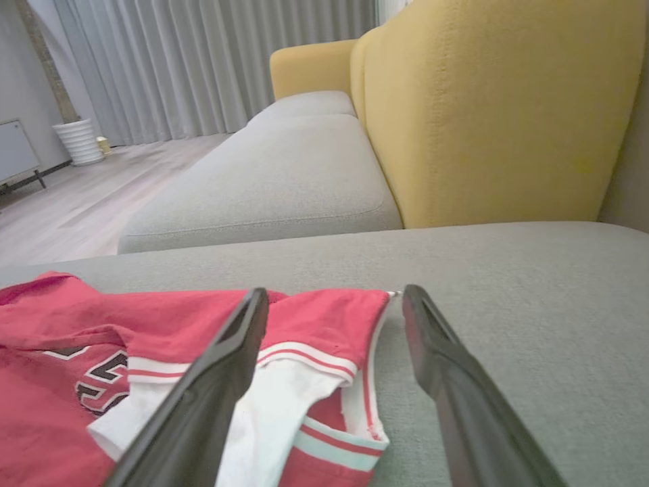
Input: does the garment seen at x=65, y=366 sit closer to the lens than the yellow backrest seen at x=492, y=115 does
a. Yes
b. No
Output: a
